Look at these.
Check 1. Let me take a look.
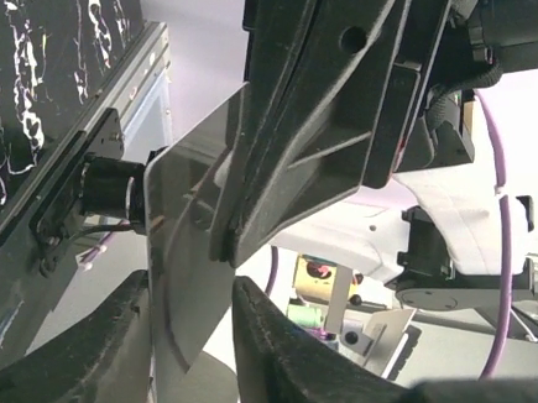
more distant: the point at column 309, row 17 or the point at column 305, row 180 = point at column 305, row 180
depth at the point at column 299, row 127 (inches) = 7
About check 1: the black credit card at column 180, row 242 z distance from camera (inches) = 6
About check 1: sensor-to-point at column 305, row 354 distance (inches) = 3
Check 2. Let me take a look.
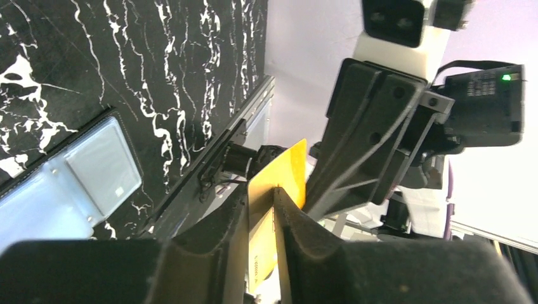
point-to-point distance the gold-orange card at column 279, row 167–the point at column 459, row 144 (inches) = 8
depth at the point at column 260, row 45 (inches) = 24
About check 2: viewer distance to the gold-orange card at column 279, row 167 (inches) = 6
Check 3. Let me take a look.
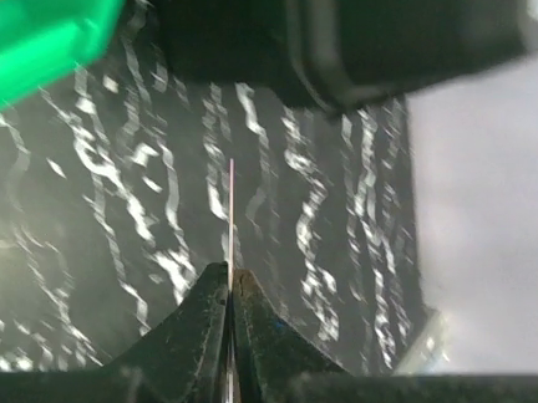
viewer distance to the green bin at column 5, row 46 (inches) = 9
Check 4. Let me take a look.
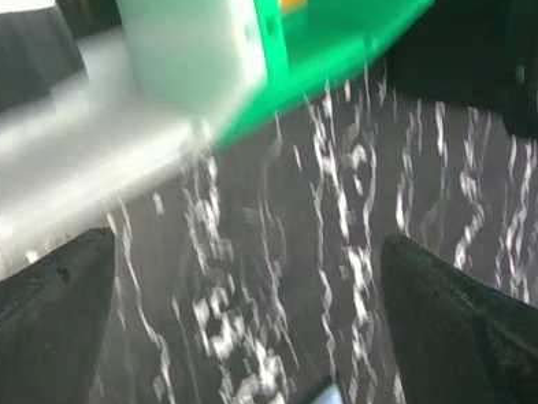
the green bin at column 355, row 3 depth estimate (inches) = 12
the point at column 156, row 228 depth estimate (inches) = 12
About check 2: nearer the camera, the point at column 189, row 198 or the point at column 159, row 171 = point at column 159, row 171
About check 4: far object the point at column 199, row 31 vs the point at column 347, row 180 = point at column 347, row 180
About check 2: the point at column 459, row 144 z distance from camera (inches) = 10
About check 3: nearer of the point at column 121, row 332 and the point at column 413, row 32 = point at column 413, row 32
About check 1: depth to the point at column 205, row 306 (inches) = 7
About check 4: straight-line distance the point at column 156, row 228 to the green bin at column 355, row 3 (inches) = 6
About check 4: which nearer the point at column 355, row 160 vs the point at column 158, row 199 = point at column 158, row 199
